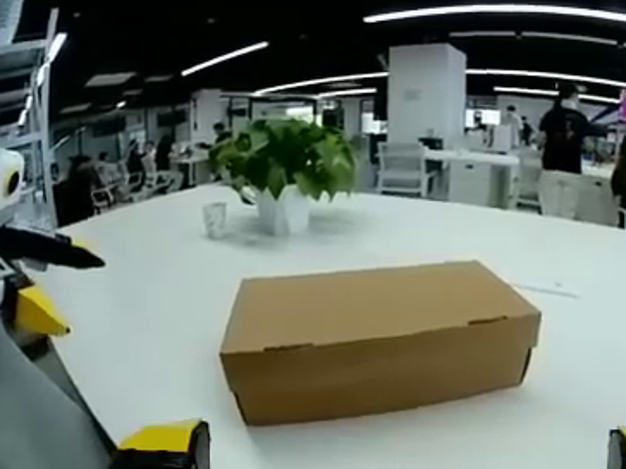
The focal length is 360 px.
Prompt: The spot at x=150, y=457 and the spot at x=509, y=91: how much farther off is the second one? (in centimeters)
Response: Around 508.0cm.

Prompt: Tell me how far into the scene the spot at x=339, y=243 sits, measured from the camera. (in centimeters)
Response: Around 83.9cm.

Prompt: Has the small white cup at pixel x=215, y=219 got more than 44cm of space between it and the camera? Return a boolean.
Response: True

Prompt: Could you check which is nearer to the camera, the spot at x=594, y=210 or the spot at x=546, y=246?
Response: The spot at x=546, y=246.

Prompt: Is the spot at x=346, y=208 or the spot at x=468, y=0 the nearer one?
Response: The spot at x=346, y=208.

